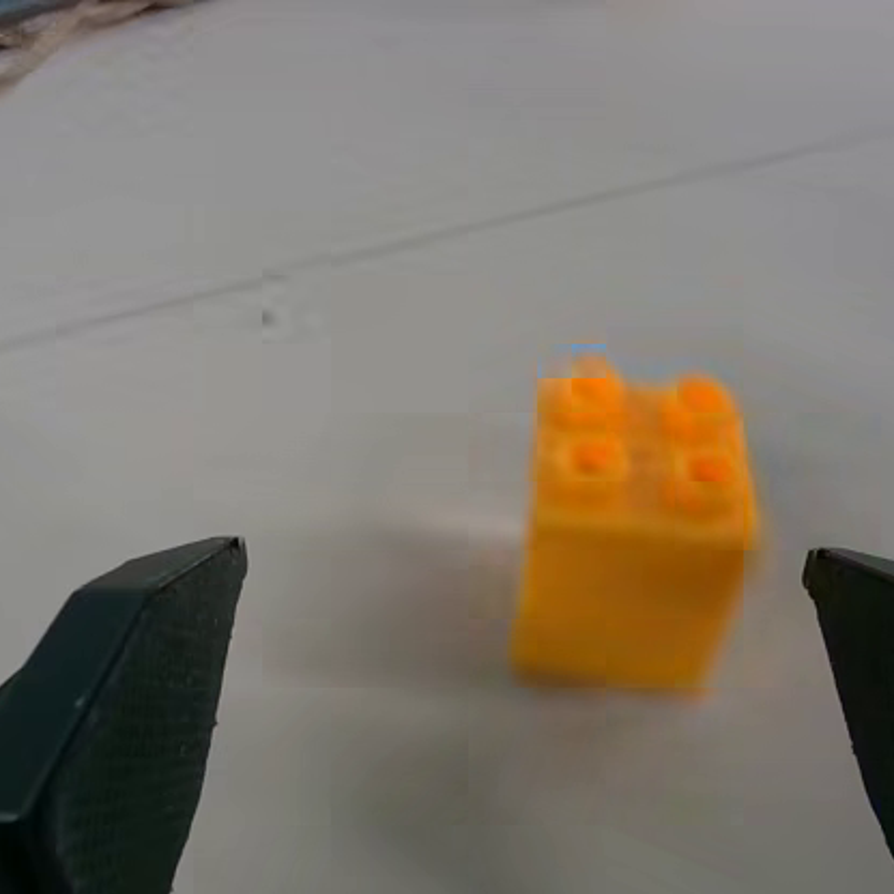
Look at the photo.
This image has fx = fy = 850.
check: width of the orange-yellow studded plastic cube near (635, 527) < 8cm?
yes
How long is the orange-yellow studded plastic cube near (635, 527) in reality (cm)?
approx. 4.9cm
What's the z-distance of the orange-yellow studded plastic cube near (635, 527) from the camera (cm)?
approx. 11.7cm
